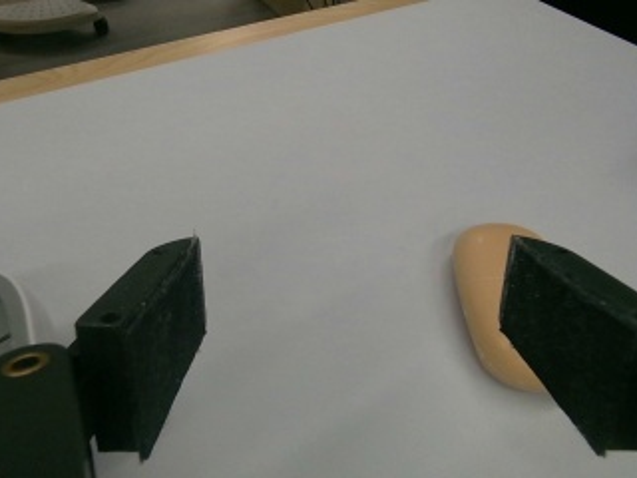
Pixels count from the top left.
pixel x=510, y=90 depth from viewpoint: 35.7 centimetres
depth of pixel x=136, y=277: 7.9 centimetres
pixel x=387, y=102 vs pixel x=323, y=451 farther: Pixel x=387, y=102
lens-to-pixel x=462, y=317 distance: 21.9 centimetres
3D distance between pixel x=323, y=451 and pixel x=462, y=317: 9.5 centimetres
distance pixel x=634, y=226 to pixel x=510, y=90: 15.1 centimetres
